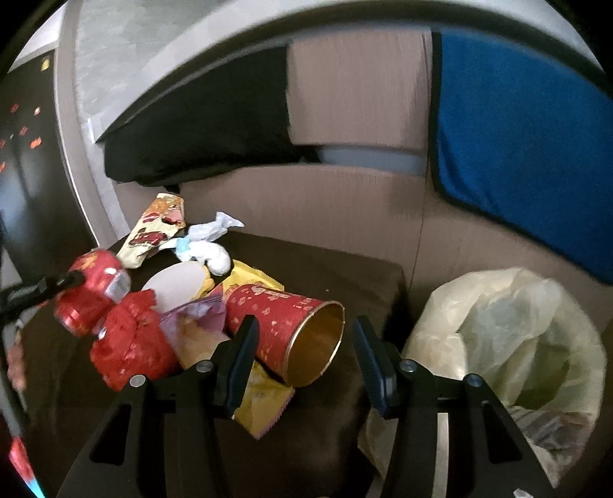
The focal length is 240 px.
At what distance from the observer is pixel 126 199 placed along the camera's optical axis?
1.954ft

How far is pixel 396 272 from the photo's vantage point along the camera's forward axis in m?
0.267

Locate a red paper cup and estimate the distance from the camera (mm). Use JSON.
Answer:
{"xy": [291, 326], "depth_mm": 144}

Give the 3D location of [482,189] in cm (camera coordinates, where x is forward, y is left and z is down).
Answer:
(17.1, -16.8, -6.7)

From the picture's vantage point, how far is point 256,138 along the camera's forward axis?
25.5 centimetres

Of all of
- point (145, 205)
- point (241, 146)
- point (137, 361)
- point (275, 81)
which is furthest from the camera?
point (145, 205)

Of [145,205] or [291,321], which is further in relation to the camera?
[145,205]

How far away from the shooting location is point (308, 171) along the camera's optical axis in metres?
0.269

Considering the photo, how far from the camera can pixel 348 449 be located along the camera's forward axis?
12.7 cm

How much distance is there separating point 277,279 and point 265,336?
12.9cm

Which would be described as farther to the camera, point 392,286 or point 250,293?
point 392,286

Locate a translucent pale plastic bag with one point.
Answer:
[510, 345]

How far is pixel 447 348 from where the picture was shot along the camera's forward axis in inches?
5.41

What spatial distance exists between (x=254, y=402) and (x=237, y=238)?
0.910 ft

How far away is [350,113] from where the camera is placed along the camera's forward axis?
8.01 inches

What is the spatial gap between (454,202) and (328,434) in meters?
0.229

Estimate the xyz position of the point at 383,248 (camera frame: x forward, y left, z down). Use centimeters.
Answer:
(27.7, -9.4, -1.4)

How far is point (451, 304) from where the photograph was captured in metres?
0.183

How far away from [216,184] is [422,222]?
30.9cm
